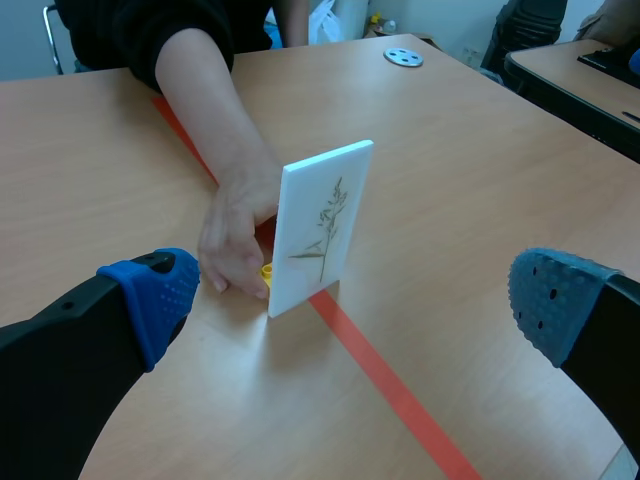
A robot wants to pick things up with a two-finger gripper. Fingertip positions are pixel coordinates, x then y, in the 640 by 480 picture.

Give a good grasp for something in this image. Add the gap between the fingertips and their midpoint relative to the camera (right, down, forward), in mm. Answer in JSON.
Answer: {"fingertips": [[267, 212], [377, 178]], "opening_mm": 90, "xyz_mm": [2, -36, 265]}

